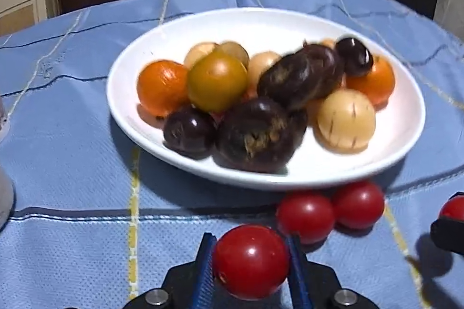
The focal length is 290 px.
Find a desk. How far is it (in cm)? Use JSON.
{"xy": [73, 161], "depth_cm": 18.6}
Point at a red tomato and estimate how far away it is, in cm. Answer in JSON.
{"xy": [251, 263], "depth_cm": 9.9}
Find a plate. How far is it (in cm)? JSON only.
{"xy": [407, 123], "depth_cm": 19.4}
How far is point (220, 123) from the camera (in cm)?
16.9
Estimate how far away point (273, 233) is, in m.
0.112
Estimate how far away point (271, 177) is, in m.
0.139
